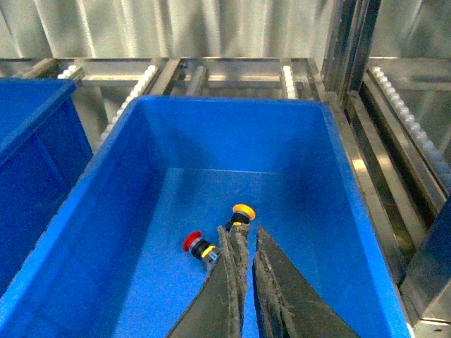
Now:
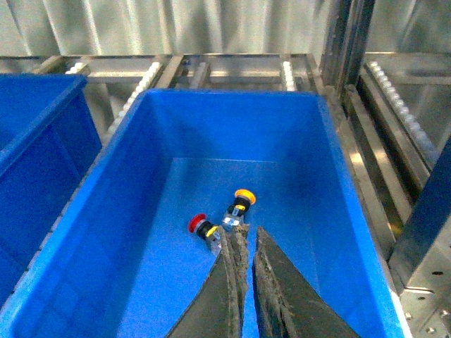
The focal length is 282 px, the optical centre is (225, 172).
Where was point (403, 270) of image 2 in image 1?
[417, 298]
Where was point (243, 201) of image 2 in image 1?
[242, 217]
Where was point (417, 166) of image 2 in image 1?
[425, 178]
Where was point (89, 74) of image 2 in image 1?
[83, 78]
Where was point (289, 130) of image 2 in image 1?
[291, 140]
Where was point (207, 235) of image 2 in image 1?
[203, 256]
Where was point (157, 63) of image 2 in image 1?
[153, 67]
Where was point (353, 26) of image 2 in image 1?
[356, 30]
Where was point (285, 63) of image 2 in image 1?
[285, 68]
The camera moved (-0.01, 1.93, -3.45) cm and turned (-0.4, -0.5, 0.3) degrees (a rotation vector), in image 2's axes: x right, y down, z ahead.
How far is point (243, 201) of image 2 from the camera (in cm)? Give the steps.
Match in image 1: (242, 217)
Lens distortion: small
Without the rotation = (242, 217) rotated by (0.4, 0.5, -0.3) degrees = (245, 215)
Shift in y = 215 − 201 = 14 px
Pixels from centre = 215 − 172 = 43 px
Depth = (focal length × move down − pixels from centre × move ahead) ÷ shift = (282 × 1.93 − 43 × (-3.45)) ÷ 14 = (544.26 − (-148.35)) ÷ 14 = 692.61 ÷ 14 = 49.5 cm
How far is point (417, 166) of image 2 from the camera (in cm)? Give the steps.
Match in image 1: (425, 178)
Lens distortion: small
Without the rotation = (425, 178) rotated by (0.4, 0.5, -0.3) degrees = (429, 175)
Shift in x = 429 − 417 = 12 px
Pixels from centre = 429 − 225 = 204 px
Depth = (focal length × move right − pixels from centre × move ahead) ÷ shift = (282 × (-0.01) − 204 × (-3.45)) ÷ 12 = (-2.82 − (-703.8)) ÷ 12 = 700.98 ÷ 12 = 58.4 cm
